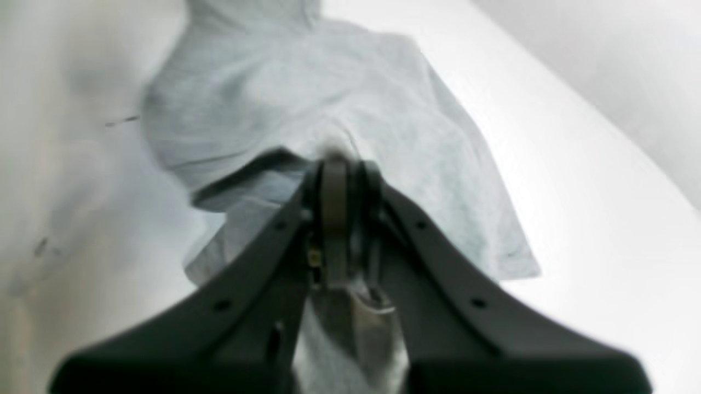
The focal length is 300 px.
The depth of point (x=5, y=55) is 25 centimeters.
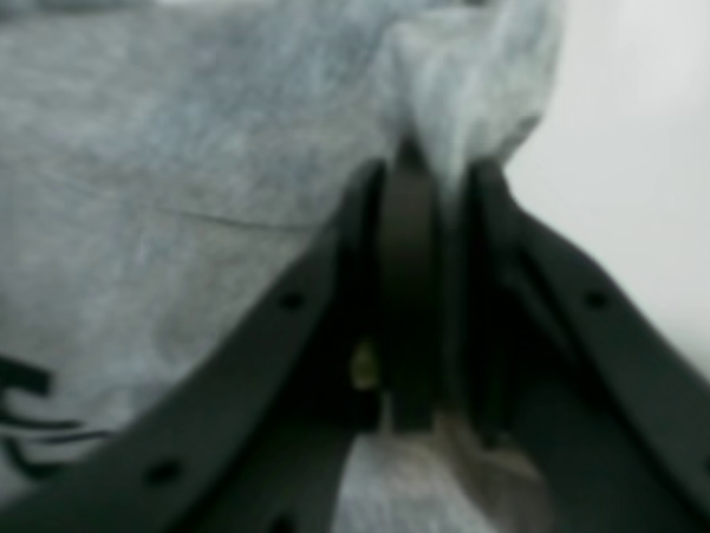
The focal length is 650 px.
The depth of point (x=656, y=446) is 6 centimeters.
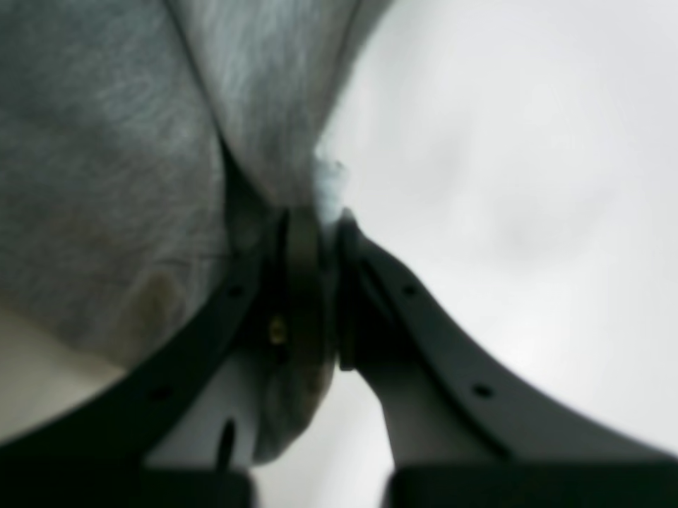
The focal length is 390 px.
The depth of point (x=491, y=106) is 16 centimeters.
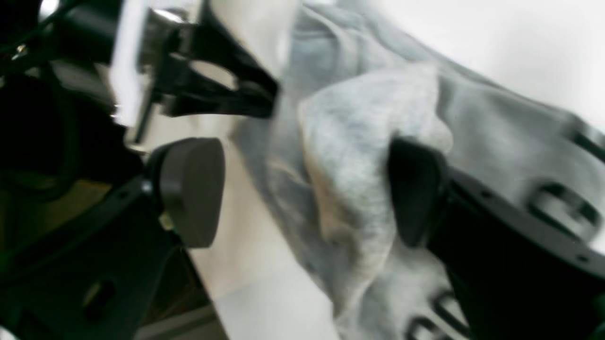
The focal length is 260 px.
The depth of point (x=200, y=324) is 28 centimeters.
